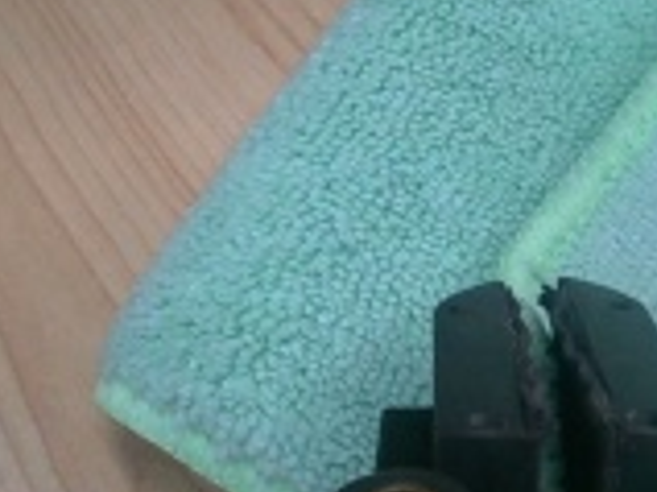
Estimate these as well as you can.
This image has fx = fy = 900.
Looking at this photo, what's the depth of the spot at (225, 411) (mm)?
130 mm
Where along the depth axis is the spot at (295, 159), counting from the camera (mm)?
160 mm
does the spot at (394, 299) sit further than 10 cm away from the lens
yes
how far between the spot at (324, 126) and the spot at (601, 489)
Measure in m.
0.102 m
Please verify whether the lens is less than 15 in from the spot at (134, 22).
yes
